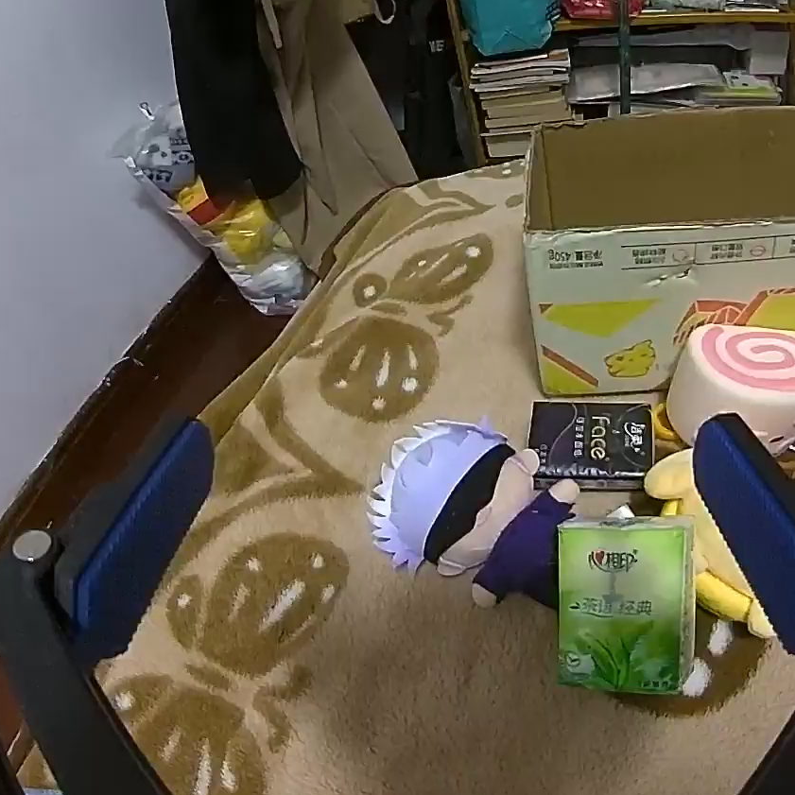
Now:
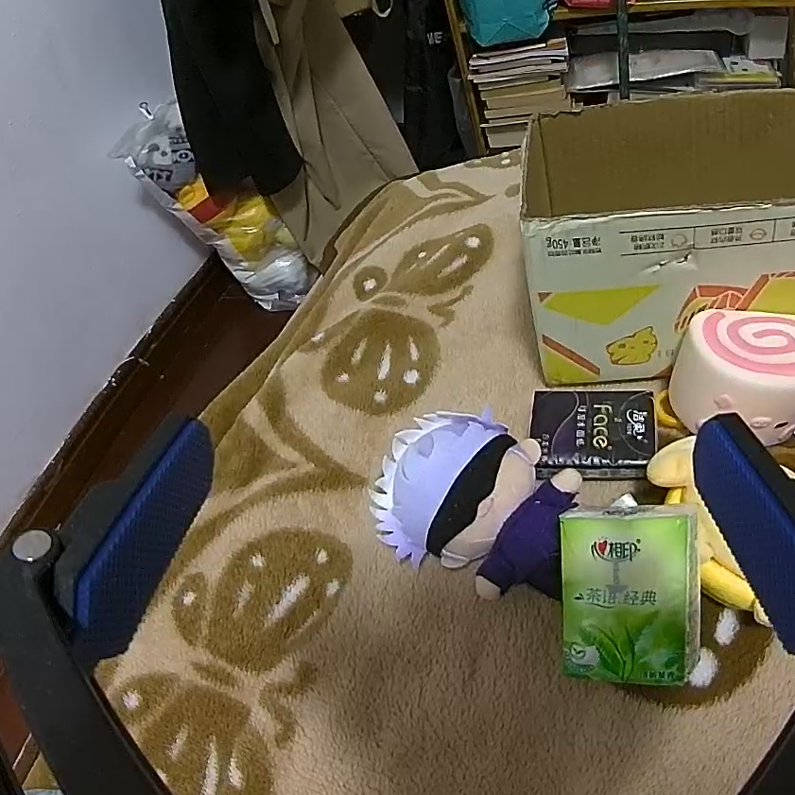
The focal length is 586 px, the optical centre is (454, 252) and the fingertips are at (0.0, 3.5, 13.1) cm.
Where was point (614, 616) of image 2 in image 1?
[610, 626]
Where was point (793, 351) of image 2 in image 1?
[790, 366]
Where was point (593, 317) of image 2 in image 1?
[592, 329]
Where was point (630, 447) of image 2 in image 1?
[628, 459]
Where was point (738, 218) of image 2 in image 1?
[739, 235]
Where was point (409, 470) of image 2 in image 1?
[408, 477]
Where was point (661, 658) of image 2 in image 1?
[655, 667]
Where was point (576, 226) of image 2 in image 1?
[578, 239]
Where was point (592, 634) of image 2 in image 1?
[587, 643]
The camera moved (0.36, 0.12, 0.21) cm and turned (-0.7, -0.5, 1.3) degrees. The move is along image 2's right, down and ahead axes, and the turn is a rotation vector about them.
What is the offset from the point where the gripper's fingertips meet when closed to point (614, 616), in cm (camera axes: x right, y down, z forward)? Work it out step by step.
In image 1: (610, 626)
Lens distortion: too large to triangulate
Depth by eye ≈ 18.3 cm
Right of the camera ≈ 6.0 cm
Down from the camera ≈ 13.7 cm
Offset = (right, down, depth) - fingertips = (6.0, 13.7, 18.3) - (0.0, 3.5, 13.1) = (6.0, 10.2, 5.2) cm
Between the fingers? no
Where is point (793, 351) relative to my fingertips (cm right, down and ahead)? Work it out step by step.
In image 1: (790, 366)
Lens distortion: too large to triangulate
Depth by eye ≈ 24.6 cm
Right of the camera ≈ 16.4 cm
Down from the camera ≈ 4.8 cm
Offset = (right, down, depth) - fingertips = (16.4, 4.8, 24.6) - (0.0, 3.5, 13.1) = (16.4, 1.3, 11.5) cm
Between the fingers? no
